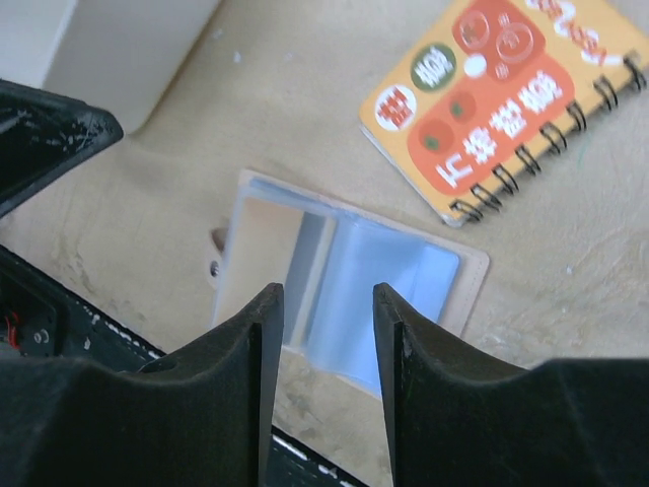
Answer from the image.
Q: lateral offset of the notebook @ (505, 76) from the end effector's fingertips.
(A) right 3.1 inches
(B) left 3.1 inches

A

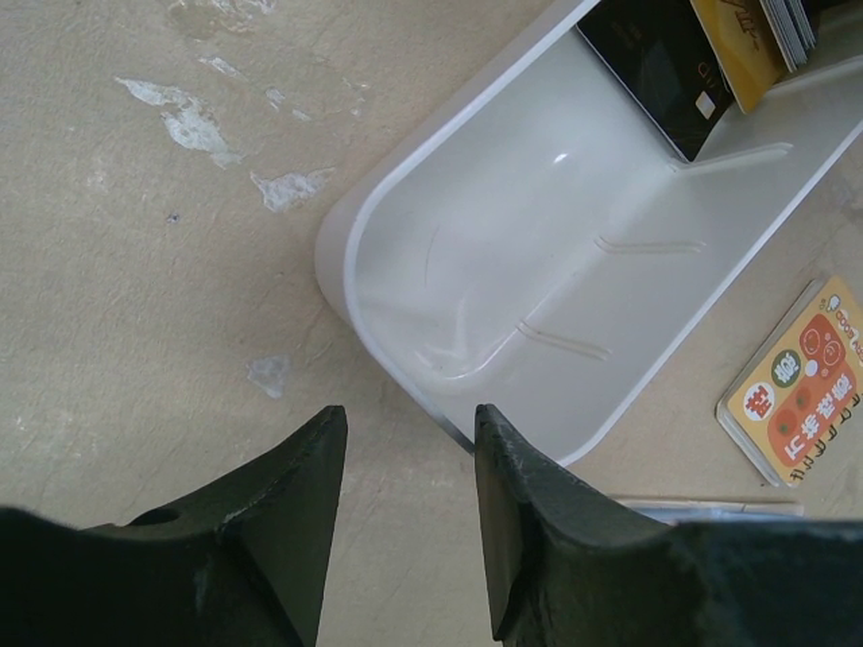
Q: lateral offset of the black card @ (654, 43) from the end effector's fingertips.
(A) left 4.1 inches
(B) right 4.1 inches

B

